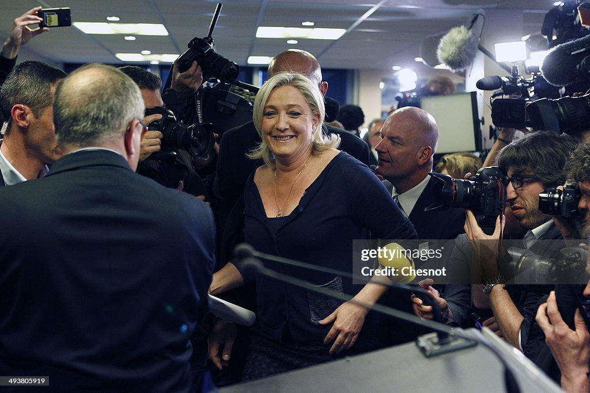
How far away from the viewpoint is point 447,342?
0.98 meters

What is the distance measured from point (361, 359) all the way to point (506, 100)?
1691 millimetres

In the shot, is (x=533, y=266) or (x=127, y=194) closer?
(x=127, y=194)

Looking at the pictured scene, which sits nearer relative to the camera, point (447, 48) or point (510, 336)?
point (510, 336)

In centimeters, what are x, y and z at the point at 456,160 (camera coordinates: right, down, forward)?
(75, -17, 271)

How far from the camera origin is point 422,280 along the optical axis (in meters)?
1.95

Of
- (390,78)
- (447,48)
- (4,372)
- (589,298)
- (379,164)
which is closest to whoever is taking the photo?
(4,372)

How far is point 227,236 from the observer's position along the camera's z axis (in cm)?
182

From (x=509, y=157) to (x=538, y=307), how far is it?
0.60 metres

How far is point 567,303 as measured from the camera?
1.39 metres

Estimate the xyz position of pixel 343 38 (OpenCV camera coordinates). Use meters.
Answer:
(0.57, -1.84, 6.81)

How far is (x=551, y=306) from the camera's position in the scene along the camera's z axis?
1.40 meters

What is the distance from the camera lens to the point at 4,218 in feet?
3.21

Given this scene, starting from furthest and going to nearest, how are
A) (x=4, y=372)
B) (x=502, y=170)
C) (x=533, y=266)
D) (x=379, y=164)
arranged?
(x=379, y=164) > (x=502, y=170) > (x=533, y=266) > (x=4, y=372)

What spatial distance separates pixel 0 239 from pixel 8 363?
0.22m

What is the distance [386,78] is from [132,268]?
964 centimetres

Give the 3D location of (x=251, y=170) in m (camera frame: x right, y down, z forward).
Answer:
(-0.14, -0.09, 1.94)

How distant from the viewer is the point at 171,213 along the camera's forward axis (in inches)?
41.1

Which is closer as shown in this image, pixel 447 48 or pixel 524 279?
pixel 524 279

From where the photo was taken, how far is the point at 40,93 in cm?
169

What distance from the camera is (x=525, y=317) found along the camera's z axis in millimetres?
1633

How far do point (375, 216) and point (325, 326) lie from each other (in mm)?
332

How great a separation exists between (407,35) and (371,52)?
1.37 meters
